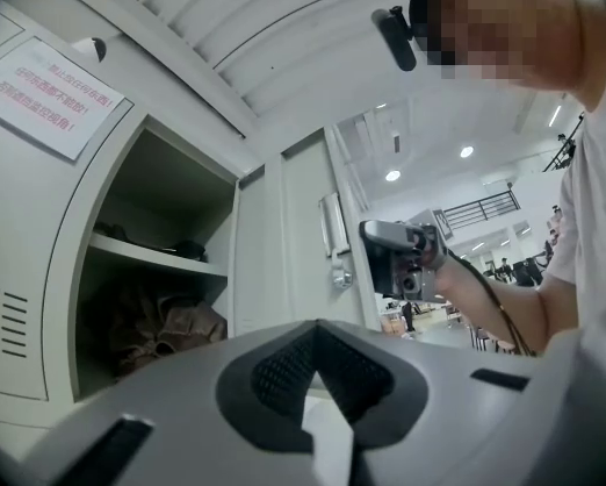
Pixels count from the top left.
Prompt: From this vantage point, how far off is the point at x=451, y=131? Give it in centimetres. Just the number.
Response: 325.2

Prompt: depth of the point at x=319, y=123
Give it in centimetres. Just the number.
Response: 104.7

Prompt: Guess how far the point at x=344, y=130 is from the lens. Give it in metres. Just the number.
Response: 3.726

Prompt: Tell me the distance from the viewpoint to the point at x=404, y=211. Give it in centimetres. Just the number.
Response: 563.6

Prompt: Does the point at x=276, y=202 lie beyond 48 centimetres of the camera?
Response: No.

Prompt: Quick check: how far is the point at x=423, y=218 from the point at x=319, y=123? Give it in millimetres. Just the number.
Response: 1123

